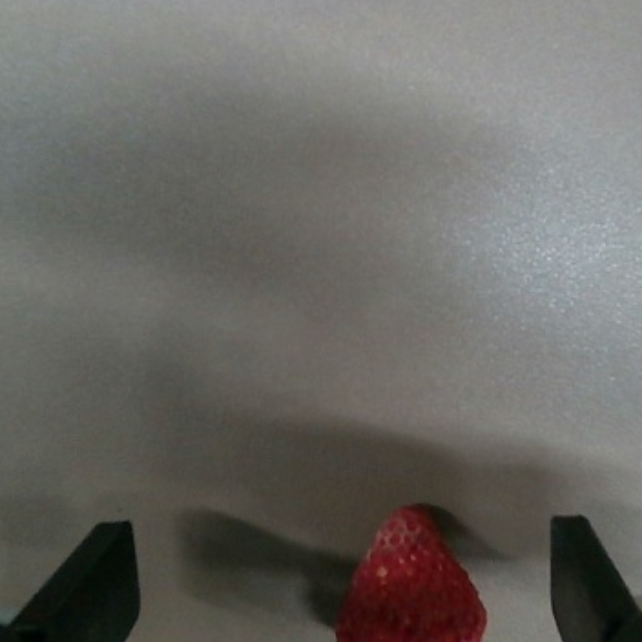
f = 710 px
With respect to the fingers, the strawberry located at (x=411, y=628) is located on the right.
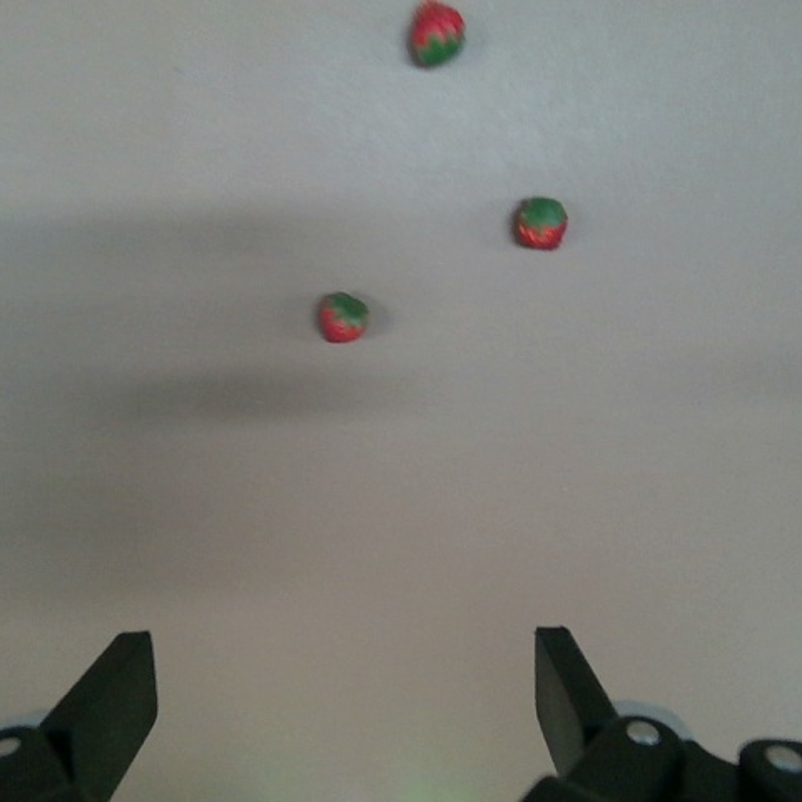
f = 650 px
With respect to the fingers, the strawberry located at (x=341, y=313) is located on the left.
